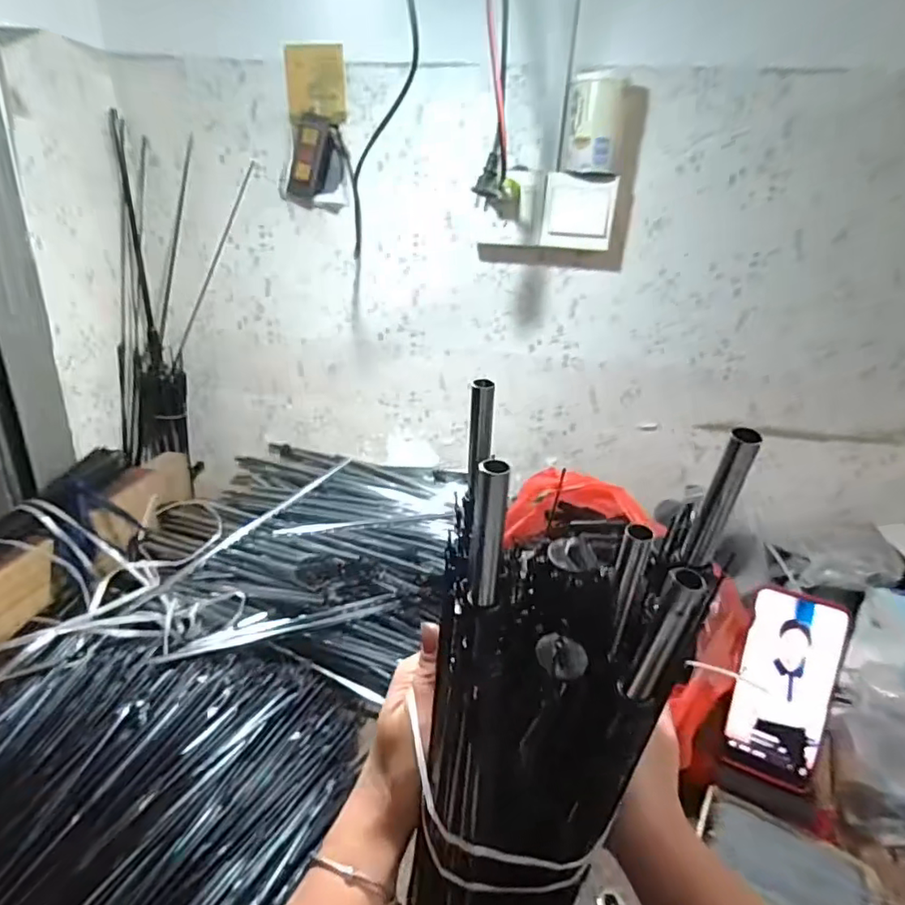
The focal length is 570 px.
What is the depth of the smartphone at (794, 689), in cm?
51.3
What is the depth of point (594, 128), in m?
0.636
